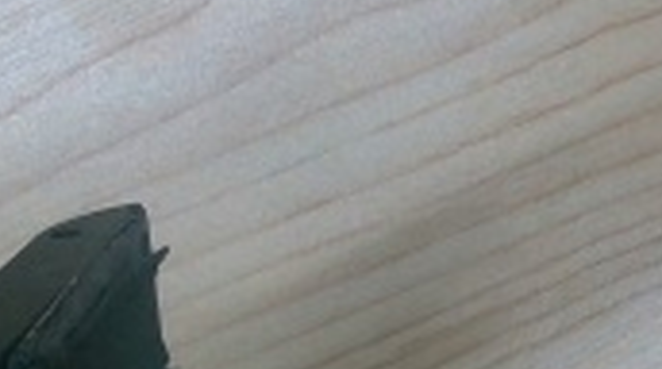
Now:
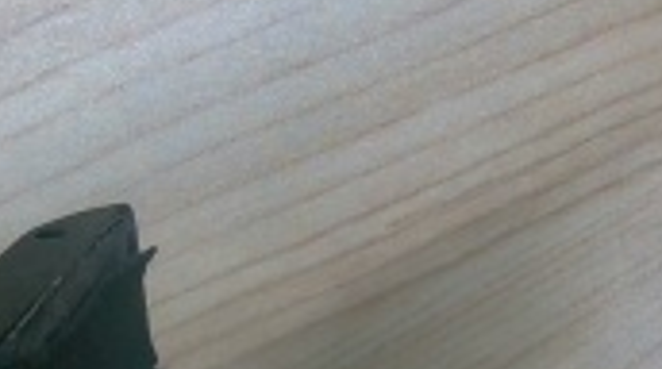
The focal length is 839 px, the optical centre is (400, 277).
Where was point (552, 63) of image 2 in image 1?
[545, 204]
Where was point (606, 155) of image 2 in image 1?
[593, 287]
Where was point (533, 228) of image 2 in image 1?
[527, 353]
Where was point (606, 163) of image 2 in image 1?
[593, 294]
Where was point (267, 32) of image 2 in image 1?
[289, 173]
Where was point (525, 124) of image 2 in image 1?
[521, 259]
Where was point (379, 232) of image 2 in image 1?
[388, 356]
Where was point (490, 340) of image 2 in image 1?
out of view
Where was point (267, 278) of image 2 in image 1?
out of view
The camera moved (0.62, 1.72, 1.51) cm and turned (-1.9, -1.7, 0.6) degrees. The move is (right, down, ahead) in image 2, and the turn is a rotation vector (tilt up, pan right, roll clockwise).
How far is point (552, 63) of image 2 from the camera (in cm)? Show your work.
Same point in image 1: (545, 204)
Lens distortion: small
Corrected for the turn = (545, 204) rotated by (1.9, 1.7, -0.6) degrees = (570, 174)
Parallax in y = 174 − 63 = 111 px
Pixels from centre = 174 − 277 = -103 px
Depth = (focal length × move down − pixels from centre × move ahead) / parallax = (839 × 1.72 − (-103) × 1.51) / 111 = (1443.08 − (-155.53)) / 111 = 1598.61 / 111 = 14.4 cm
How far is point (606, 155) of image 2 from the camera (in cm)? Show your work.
Same point in image 1: (593, 287)
Lens distortion: small
Corrected for the turn = (593, 287) rotated by (1.9, 1.7, -0.6) degrees = (619, 257)
Parallax in y = 257 − 155 = 102 px
Pixels from centre = 257 − 277 = -20 px
Depth = (focal length × move down − pixels from centre × move ahead) / parallax = (839 × 1.72 − (-20) × 1.51) / 102 = (1443.08 − (-30.2)) / 102 = 1473.28 / 102 = 14.4 cm
